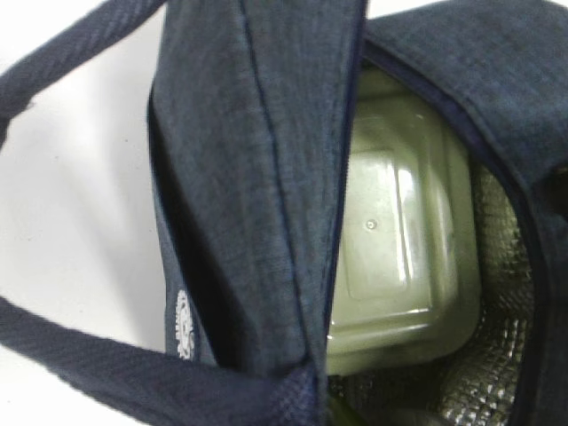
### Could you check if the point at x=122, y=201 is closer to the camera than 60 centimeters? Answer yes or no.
Yes.

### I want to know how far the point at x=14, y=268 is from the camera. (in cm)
25.7 centimeters.

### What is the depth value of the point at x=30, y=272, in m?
0.259 meters.

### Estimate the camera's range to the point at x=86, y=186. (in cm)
27.4 centimeters.

